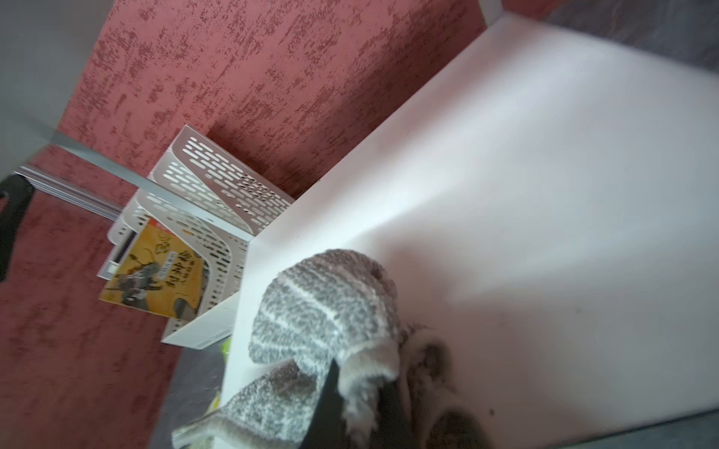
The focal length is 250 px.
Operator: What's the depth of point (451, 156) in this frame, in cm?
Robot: Approx. 14.5 centimetres.
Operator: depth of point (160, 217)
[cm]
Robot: Approx. 52.0 centimetres.
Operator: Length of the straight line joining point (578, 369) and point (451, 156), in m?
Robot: Approx. 0.103 metres.
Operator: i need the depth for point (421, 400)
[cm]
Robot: Approx. 7.6 centimetres.
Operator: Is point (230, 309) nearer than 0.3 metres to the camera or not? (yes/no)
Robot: No.
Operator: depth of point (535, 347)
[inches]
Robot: Approx. 3.3 inches.
